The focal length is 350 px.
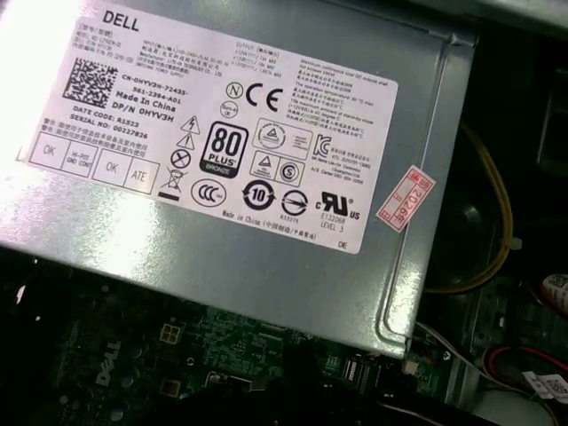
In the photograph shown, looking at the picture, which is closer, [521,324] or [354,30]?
[354,30]

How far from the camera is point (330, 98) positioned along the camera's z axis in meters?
0.08

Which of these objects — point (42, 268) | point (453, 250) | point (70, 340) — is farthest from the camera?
point (453, 250)

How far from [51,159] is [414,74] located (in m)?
0.09

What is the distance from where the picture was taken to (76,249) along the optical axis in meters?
0.08

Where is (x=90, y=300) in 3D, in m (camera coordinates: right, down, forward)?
(-0.117, 0.050, 0.210)

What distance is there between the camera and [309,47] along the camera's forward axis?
3.29 inches

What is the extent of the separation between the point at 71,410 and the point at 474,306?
0.839ft

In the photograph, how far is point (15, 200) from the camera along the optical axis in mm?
77

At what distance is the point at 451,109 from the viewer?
3.29 inches

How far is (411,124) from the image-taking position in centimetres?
8.3

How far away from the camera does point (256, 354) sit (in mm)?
212

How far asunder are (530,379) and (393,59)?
0.510ft

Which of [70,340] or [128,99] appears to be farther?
[70,340]

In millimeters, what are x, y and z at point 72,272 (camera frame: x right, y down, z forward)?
(-114, 30, 187)

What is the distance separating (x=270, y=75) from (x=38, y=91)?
5.3 centimetres

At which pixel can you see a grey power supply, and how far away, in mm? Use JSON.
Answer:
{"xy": [267, 258], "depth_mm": 78}

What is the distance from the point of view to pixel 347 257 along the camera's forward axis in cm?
7.8
